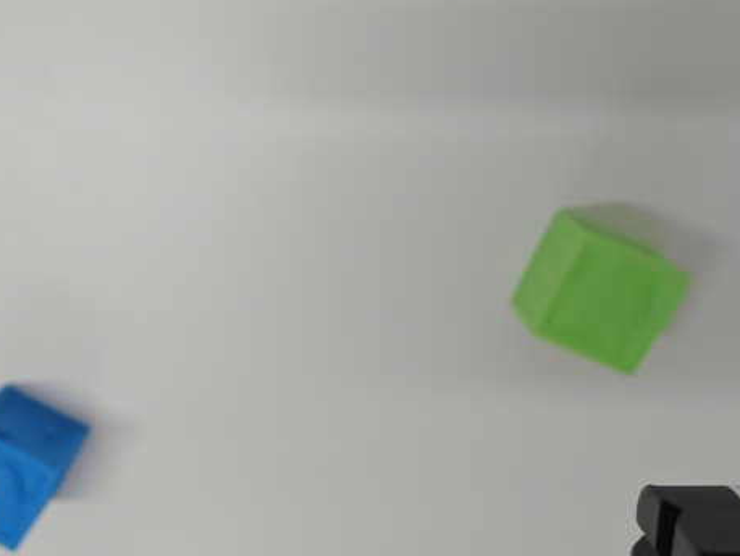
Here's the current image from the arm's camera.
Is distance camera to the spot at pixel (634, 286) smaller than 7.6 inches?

No

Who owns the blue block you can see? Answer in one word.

Unknown

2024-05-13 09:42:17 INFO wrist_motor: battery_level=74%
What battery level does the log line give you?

74%

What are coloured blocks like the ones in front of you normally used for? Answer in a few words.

Stacking and play

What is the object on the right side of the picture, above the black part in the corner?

A green cube

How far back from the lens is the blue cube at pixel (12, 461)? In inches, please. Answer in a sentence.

In this image, the depth of the blue cube at pixel (12, 461) is roughly 16.0 inches.

